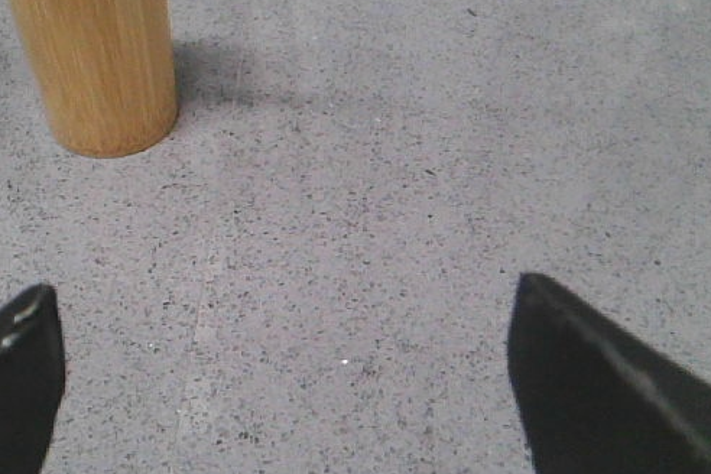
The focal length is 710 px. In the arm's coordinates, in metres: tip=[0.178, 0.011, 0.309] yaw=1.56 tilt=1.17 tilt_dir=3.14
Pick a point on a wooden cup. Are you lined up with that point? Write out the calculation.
Wooden cup: pixel (91, 18)
Spot straight below the gripper: below the picture
Offset right in the picture ≈ -0.100 m
Offset up in the picture ≈ 0.230 m
Picture right, in the arm's axes = (cos(yaw), sin(yaw)) = (cos(1.56), sin(1.56)) = (0.011, 1.000)
Picture up, in the arm's axes = (-sin(yaw), cos(yaw)) = (-1.000, 0.011)
Move = offset right * picture right + offset up * picture up = -0.100 * (0.011, 1.000) + 0.230 * (-1.000, 0.011) = (-0.231, -0.097) m
Goal = tip + move = (0.178, 0.011) + (-0.231, -0.097) = (-0.053, -0.086) m
Distance to move = sqrt((-0.231)^2 + (-0.097)^2) = 0.251 m
Lined up (within 0.02 m)? 0.251 >= 0.02, so no
